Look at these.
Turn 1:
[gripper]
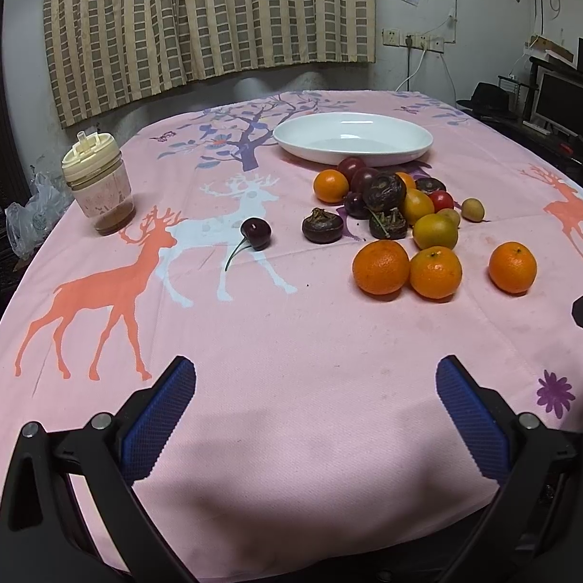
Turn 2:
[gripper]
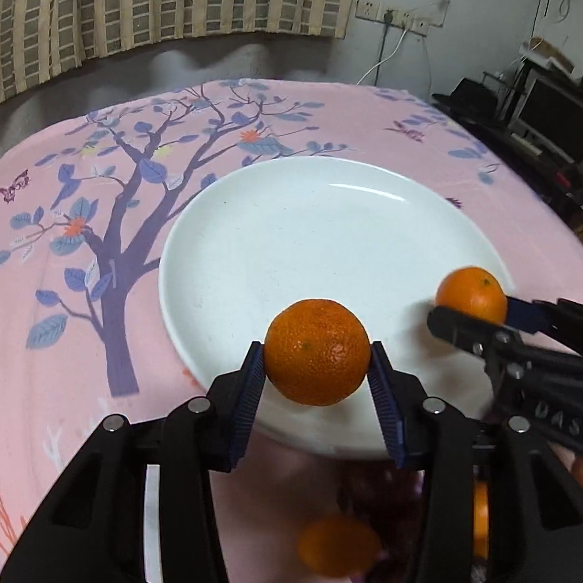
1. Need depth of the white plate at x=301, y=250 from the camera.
22.6 cm
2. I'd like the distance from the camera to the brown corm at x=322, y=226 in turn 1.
25.9 cm
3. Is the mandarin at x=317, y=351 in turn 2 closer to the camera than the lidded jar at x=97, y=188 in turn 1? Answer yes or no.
yes
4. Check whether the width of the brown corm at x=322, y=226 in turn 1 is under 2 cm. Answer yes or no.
no
